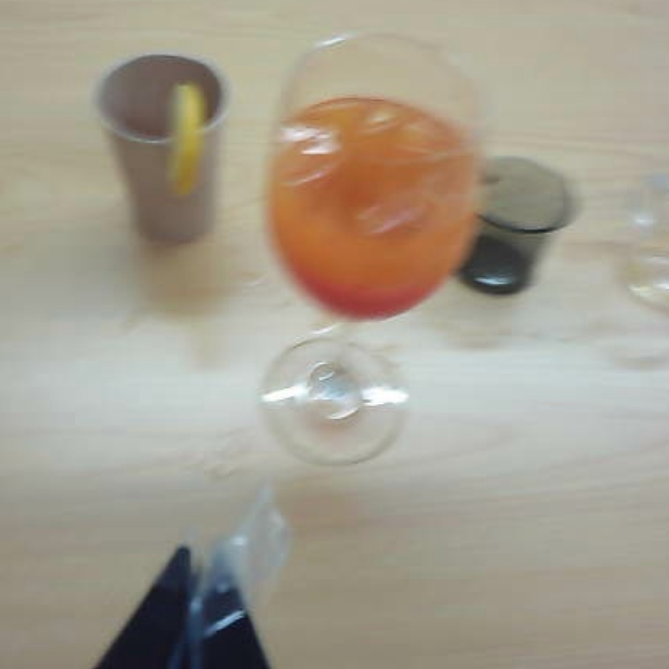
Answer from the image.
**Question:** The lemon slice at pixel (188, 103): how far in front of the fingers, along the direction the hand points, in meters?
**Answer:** 0.28 meters

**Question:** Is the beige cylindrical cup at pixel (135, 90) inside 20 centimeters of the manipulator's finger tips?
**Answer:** No

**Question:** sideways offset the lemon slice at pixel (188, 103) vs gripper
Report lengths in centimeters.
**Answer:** Left: 3 centimeters

